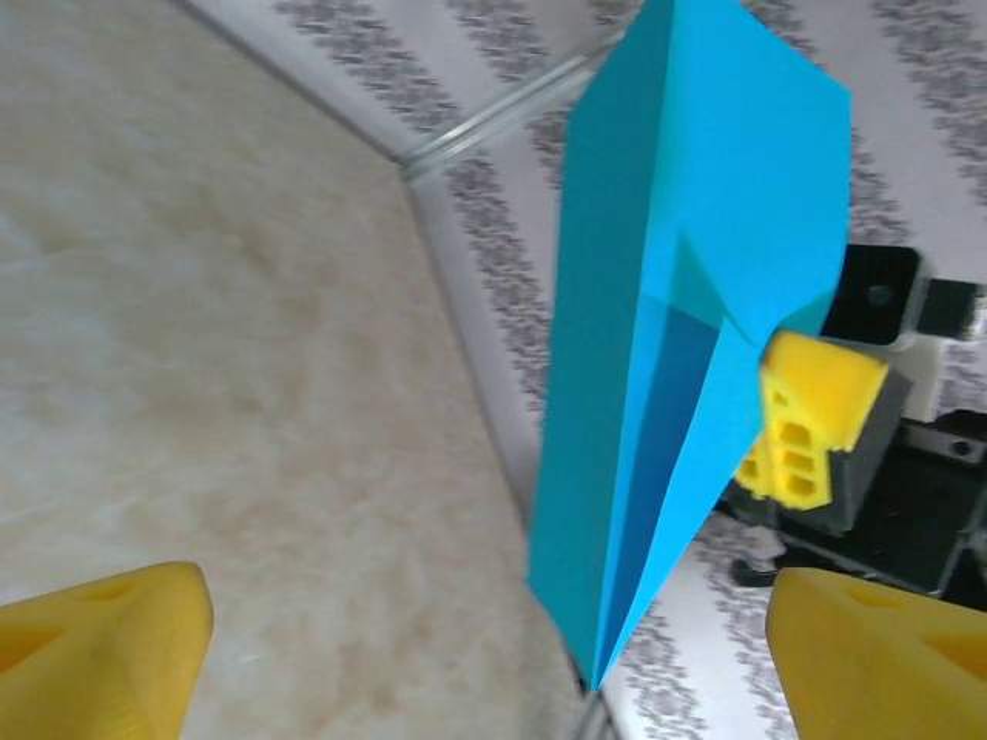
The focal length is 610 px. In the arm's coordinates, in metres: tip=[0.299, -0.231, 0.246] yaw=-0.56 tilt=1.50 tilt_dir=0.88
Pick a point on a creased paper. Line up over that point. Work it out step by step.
Creased paper: at (663, 307)
Going straight down, the gripper lands: left of the image
Error right in the image ≈ 0.018 m
Error up in the image ≈ 0.086 m
Image right, in the arm's axes = (cos(yaw), sin(yaw)) = (cos(-0.56), sin(-0.56)) = (0.847, -0.531)
Image up, in the arm's axes = (-sin(yaw), cos(yaw)) = (0.531, 0.847)
Move = error right * image right + error up * image up = 0.018 * (0.847, -0.531) + 0.086 * (0.531, 0.847) = (0.061, 0.063) m
Goal = tip + move = (0.299, -0.231) + (0.061, 0.063) = (0.360, -0.168) m
Length of the move = sqrt(0.061^2 + 0.063^2) = 0.088 m
Lined up to begin with (within 0.02 m)? 0.088 >= 0.02, so no
